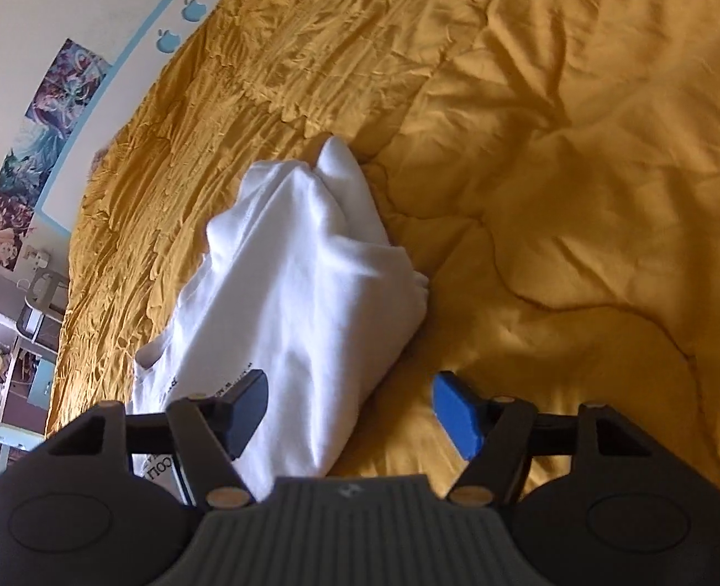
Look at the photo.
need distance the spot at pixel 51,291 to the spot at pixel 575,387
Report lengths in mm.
It's about 2075mm.
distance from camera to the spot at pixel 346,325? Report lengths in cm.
16cm.
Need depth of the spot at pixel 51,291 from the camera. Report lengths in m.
About 1.54m.
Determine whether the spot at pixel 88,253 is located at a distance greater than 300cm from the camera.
No
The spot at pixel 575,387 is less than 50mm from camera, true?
No
